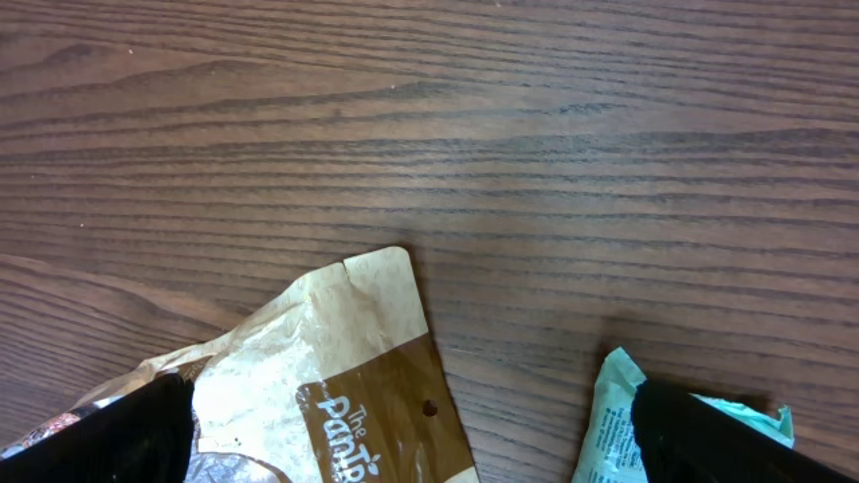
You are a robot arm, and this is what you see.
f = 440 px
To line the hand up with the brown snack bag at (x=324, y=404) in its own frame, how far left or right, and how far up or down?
To center the brown snack bag at (x=324, y=404) on the tool axis, the gripper moves 1.7 in left and 2.6 in down.

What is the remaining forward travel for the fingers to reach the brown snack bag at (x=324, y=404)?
The approach-axis offset between the TCP and the brown snack bag at (x=324, y=404) is 2.5 in.

